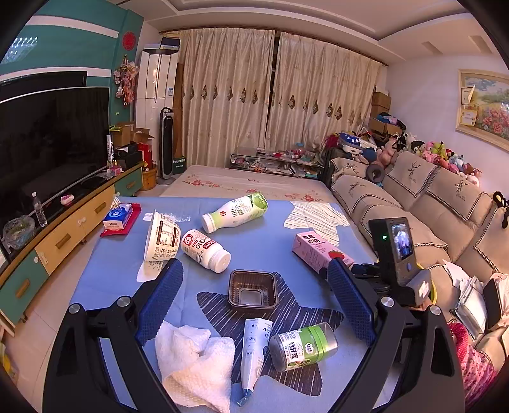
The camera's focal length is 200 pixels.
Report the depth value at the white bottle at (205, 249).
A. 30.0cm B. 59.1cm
A. 30.0cm
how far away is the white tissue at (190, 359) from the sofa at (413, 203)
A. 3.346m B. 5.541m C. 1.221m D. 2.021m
D. 2.021m
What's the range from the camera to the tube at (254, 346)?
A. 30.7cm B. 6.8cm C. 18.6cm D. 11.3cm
C. 18.6cm
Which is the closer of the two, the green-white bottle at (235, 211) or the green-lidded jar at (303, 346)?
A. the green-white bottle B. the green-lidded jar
B. the green-lidded jar
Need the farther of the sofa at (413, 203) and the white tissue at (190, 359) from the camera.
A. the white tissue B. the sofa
B. the sofa
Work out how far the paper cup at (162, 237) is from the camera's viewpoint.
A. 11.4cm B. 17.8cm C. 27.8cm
C. 27.8cm
